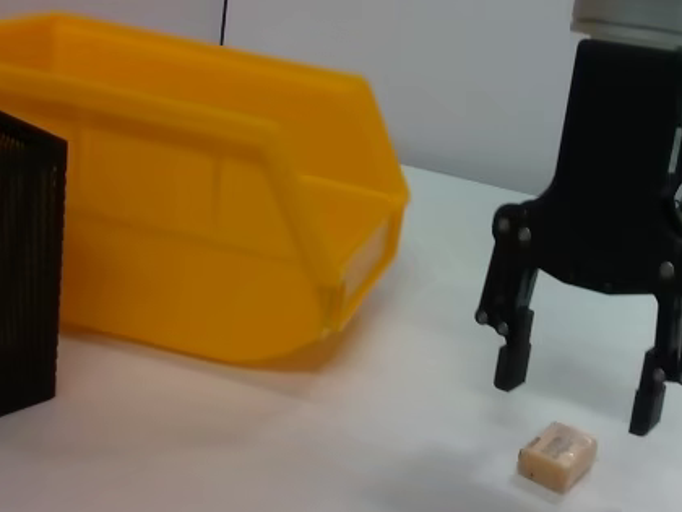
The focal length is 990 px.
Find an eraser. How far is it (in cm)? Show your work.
Location: (559, 454)
Edges: (529, 442), (587, 471)
Span in pixels = sqrt((587 - 529)**2 + (471 - 442)**2) = 65 px
True span ~ 2.7 cm
Distance from the camera = focal length * true span / span in pixels = 990 * 2.7 / 65 = 41.1 cm
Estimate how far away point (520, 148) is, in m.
0.852
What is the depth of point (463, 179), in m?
0.817
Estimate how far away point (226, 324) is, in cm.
44.5
